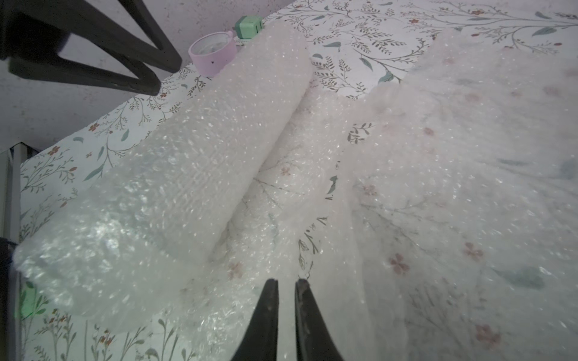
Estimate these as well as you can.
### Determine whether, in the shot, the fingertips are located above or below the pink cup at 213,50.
Below

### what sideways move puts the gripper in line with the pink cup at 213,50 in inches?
Left 5 inches

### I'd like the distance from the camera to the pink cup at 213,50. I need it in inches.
14 inches

